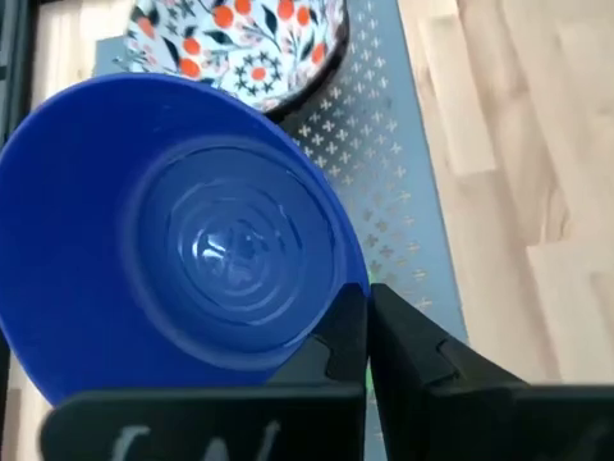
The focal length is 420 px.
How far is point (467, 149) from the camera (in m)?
0.41
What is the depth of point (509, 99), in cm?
42.3
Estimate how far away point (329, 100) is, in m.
0.28
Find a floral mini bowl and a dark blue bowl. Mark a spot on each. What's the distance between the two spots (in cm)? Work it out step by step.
Floral mini bowl: at (260, 49), depth ≈ 26.4 cm
Dark blue bowl: at (172, 250), depth ≈ 15.5 cm
Difference in the image plane ≈ 12.5 cm
Depth difference = 26.4 - 15.5 = 10.9 cm
Total distance = √(difference in the image plane² + depth difference²) = √(12.5² + 10.9²) = 16.6 cm
